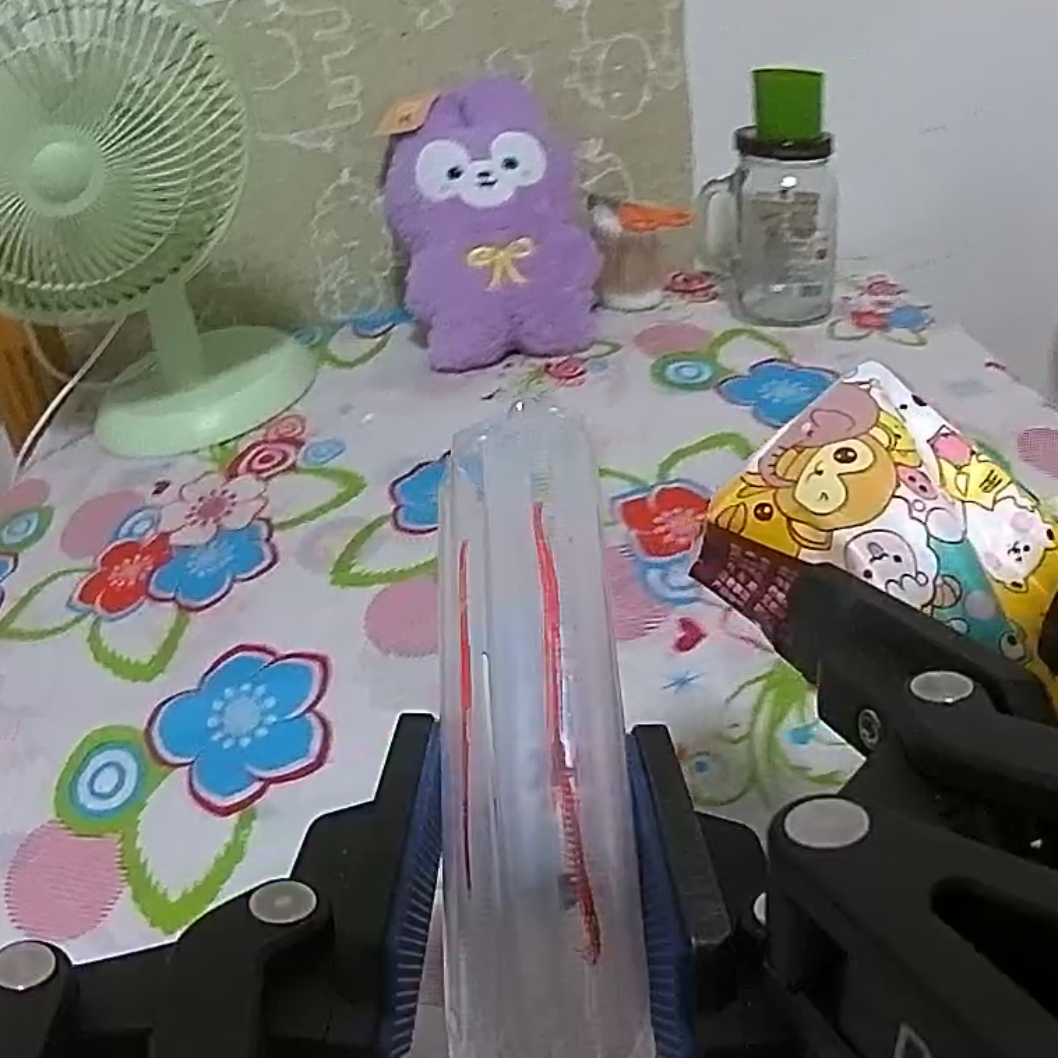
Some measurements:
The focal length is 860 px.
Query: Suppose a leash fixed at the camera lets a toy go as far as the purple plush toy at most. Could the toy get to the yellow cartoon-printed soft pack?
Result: yes
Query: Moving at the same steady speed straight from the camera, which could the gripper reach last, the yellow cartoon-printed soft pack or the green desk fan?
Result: the green desk fan
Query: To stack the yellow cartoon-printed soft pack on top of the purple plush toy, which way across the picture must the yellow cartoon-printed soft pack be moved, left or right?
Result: left
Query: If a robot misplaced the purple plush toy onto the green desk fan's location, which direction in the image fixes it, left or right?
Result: right
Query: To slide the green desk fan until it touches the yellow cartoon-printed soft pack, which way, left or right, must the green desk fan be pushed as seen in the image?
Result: right
